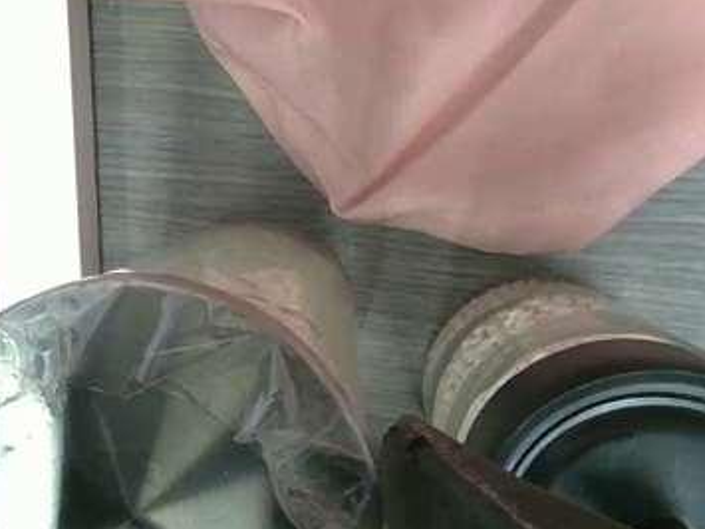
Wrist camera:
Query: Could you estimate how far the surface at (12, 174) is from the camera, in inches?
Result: 9.5
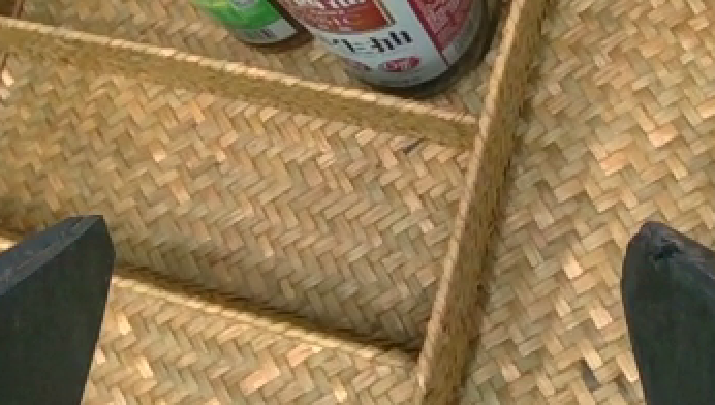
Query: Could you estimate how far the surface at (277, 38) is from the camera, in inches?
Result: 14.7
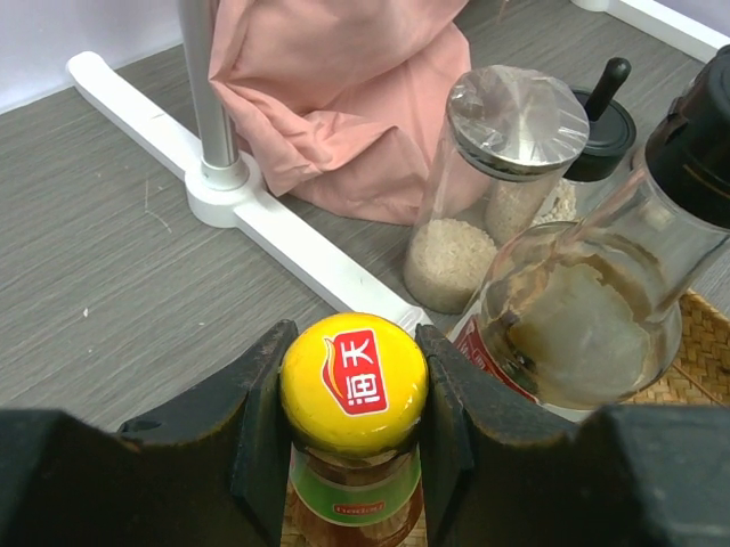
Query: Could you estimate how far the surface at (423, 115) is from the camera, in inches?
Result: 17.1
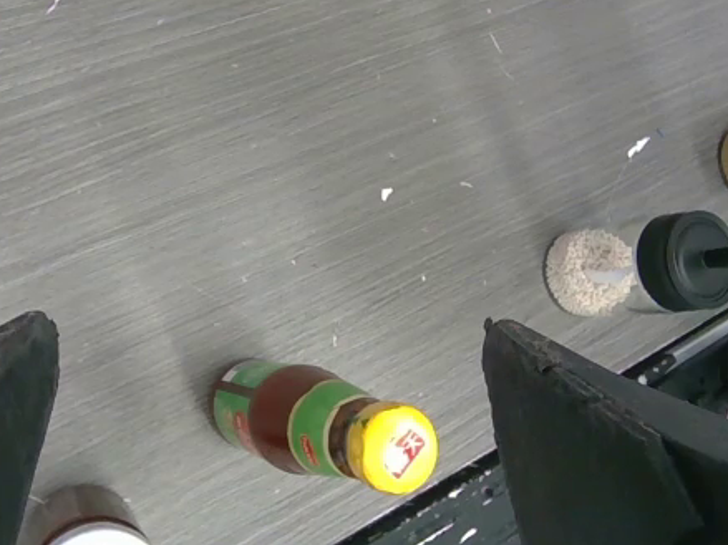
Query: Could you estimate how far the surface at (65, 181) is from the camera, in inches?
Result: 15.6
